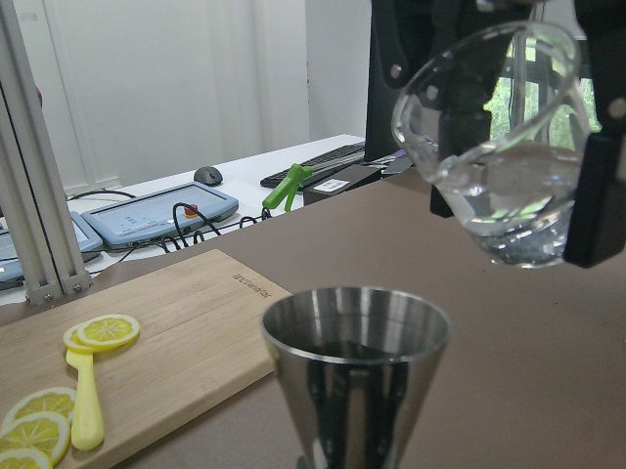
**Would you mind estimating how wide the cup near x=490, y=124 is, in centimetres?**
5.6 centimetres or so.

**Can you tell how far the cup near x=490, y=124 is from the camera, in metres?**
0.131 metres, roughly.

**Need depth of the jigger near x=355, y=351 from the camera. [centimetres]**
Its depth is about 15.5 centimetres.

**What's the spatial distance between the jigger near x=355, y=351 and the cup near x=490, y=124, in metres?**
The distance is about 0.084 metres.

